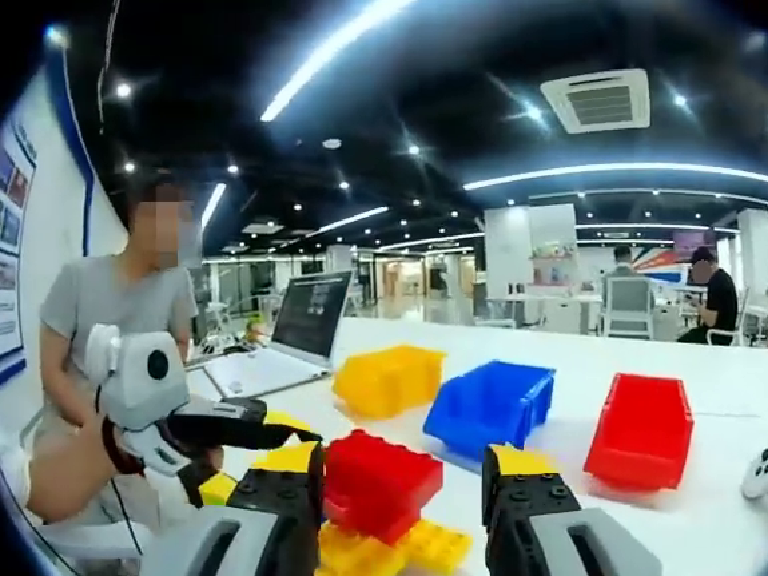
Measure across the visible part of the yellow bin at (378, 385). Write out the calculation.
Actual span ≈ 18.3 cm
Opposite edges: (337, 394), (442, 371)
Span in pixels = √((442 - 337)² + (394 - 371)²) = 107 px
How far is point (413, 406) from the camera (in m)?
0.46
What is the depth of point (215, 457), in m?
0.18
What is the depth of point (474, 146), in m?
2.85
